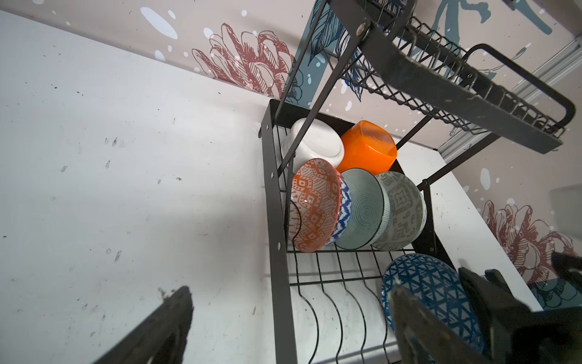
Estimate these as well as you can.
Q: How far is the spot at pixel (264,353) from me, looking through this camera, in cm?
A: 22.2 cm.
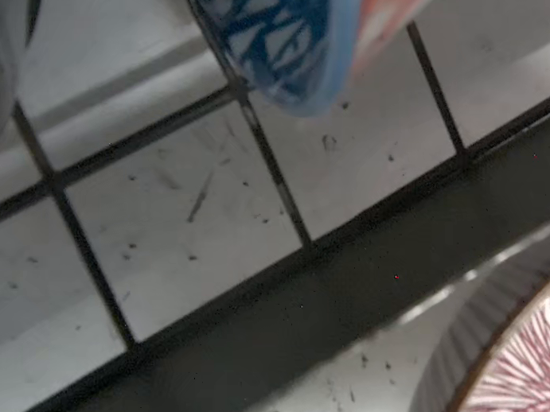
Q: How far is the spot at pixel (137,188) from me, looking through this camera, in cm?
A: 13.0 cm.
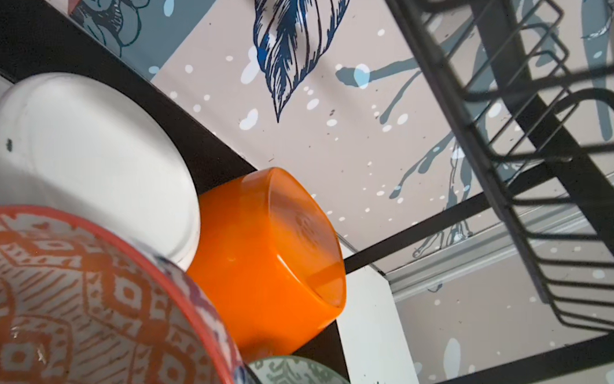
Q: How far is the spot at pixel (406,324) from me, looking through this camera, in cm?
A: 74.2 cm.
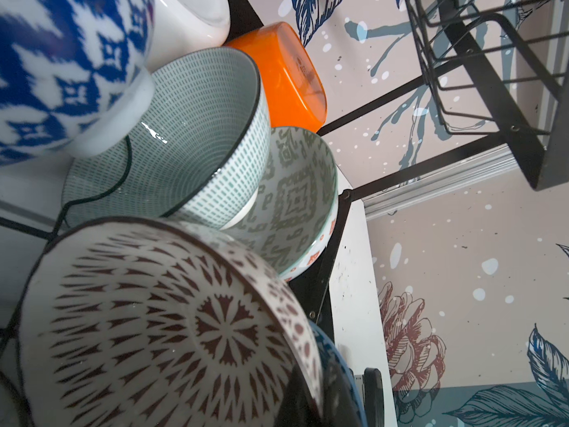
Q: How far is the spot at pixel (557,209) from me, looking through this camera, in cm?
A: 49.6 cm.
